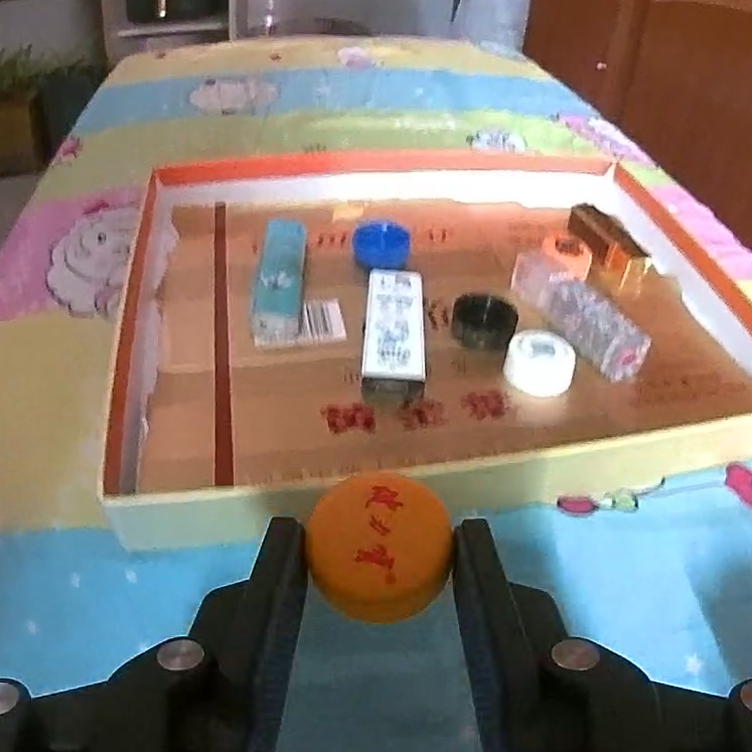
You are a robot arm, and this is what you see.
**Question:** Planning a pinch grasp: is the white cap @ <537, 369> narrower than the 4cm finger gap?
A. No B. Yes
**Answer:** B

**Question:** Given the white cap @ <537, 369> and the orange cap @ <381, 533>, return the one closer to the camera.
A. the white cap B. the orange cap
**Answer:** B

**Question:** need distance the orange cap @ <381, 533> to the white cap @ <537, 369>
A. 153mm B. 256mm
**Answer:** A

